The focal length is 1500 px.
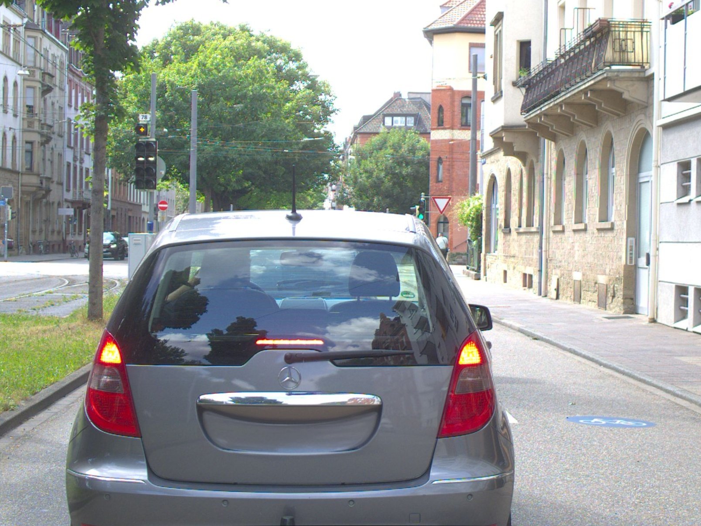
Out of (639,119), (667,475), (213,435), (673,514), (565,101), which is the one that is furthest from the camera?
(565,101)

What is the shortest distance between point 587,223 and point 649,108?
271 inches

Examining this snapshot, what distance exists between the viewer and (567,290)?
124 feet

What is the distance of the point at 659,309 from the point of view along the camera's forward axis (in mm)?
28343

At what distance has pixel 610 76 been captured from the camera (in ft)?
92.9

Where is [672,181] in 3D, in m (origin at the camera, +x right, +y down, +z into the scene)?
(5.71, -1.44, 26.64)

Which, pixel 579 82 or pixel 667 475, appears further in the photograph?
pixel 579 82

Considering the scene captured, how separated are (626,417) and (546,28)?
28.7 m

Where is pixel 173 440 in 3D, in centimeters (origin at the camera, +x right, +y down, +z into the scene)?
(-65, 65, 556)

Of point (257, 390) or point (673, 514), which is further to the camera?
point (673, 514)

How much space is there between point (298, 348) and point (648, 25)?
2286 cm

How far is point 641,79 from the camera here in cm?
2760

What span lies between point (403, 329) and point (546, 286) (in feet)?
118

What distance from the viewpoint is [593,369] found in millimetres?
18177

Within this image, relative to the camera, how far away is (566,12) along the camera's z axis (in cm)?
3881

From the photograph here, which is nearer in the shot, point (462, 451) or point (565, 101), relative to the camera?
point (462, 451)

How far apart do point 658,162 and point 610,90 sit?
1.83 metres

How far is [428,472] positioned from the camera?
554cm

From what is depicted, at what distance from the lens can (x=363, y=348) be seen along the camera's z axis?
602cm

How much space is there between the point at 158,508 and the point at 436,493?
1.02 meters

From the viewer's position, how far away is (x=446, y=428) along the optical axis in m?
5.59

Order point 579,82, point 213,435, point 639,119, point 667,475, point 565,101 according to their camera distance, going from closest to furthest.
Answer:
point 213,435, point 667,475, point 639,119, point 579,82, point 565,101

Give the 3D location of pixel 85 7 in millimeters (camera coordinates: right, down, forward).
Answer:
(-3606, -3448, 20396)
